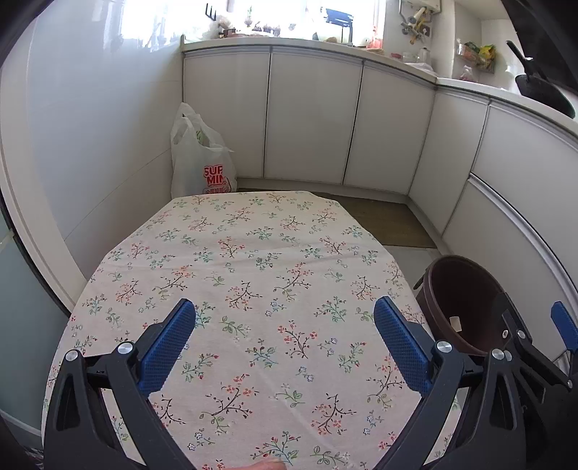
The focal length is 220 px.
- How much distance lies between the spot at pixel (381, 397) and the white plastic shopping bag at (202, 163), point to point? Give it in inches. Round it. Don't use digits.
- thirty-five inches
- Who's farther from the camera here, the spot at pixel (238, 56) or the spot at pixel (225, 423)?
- the spot at pixel (238, 56)
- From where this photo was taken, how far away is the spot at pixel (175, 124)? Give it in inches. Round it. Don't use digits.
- twenty-nine inches
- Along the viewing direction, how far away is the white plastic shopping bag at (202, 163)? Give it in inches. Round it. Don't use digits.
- thirty-two inches
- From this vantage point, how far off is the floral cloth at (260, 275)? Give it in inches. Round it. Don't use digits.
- fourteen inches
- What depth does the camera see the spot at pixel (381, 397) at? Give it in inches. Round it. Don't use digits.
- eight inches
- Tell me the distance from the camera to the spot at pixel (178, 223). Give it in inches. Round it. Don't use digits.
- eighteen inches
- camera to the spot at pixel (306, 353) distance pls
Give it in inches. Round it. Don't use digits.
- ten inches
